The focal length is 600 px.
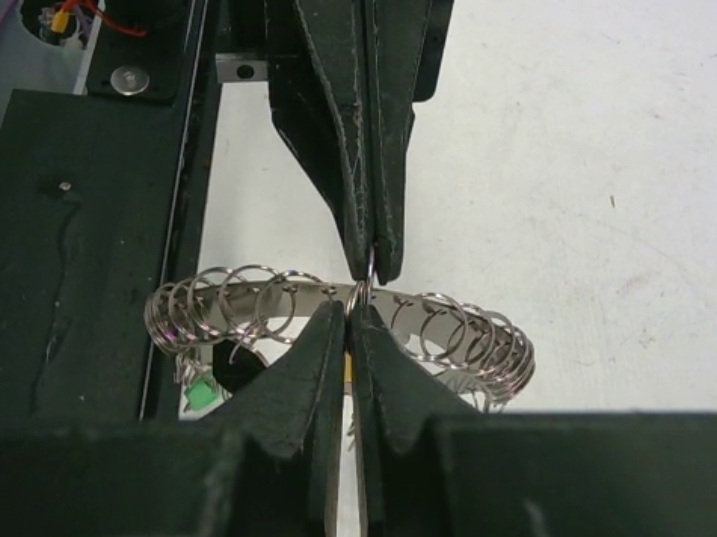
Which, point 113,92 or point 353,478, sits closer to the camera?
point 353,478

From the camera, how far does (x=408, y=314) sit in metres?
0.183

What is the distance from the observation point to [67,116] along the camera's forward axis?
0.456 meters

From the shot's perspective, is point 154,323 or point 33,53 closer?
point 154,323

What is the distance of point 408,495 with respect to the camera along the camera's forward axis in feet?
0.162

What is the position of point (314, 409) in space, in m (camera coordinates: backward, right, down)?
(-0.083, -0.006, 0.019)

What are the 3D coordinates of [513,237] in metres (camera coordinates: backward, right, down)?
(-0.487, 0.127, -0.026)

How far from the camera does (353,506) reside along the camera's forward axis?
38.2 centimetres

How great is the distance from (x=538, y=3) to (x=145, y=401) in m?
0.538

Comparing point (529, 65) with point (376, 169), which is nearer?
point (376, 169)

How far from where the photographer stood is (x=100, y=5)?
1.663 feet

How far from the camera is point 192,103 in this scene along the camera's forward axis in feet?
1.601

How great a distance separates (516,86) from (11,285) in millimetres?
455

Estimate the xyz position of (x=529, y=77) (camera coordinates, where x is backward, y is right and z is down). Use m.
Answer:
(-0.564, 0.165, -0.184)

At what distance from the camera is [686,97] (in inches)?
23.30

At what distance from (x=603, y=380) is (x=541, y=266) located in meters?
0.099

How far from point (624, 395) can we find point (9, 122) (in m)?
0.509

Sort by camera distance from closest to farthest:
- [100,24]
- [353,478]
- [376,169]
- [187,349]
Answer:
[376,169]
[187,349]
[353,478]
[100,24]

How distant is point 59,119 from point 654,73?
56.2cm

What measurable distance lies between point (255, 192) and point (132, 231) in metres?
0.096

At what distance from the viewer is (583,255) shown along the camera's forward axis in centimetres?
49.2

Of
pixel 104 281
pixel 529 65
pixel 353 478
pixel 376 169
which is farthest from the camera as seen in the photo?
pixel 529 65

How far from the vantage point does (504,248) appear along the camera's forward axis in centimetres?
48.1
